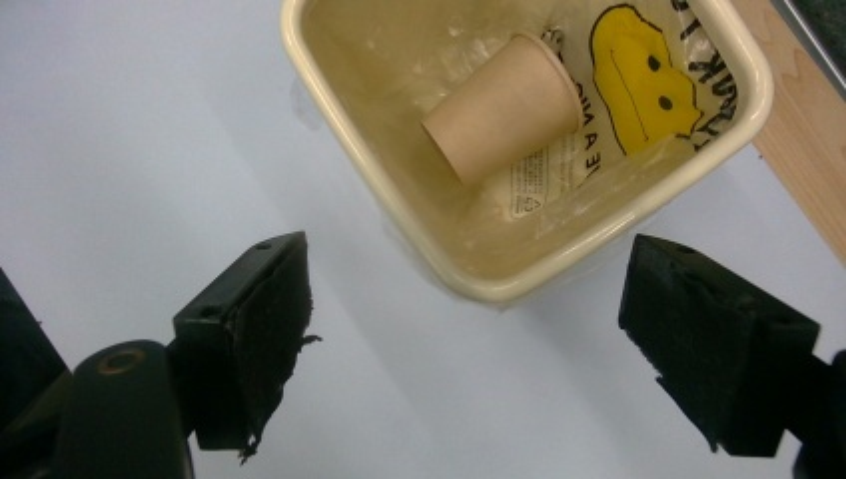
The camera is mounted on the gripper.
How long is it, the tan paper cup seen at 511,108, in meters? That's around 0.081 meters.
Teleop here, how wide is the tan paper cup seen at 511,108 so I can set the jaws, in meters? Probably around 0.057 meters.
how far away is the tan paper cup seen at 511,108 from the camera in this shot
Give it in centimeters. Maybe 24.6 centimeters.
